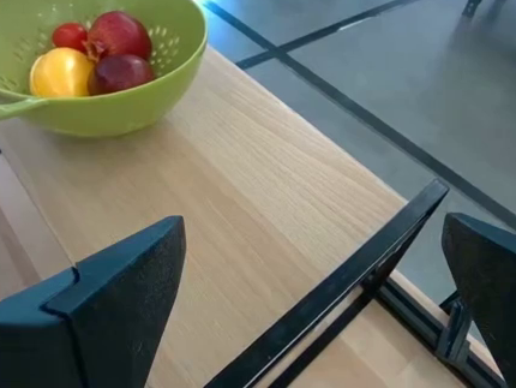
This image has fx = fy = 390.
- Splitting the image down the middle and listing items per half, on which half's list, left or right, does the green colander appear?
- Left
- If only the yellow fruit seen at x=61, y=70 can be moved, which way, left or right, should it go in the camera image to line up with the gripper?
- Right
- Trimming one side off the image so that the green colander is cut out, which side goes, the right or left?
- Left
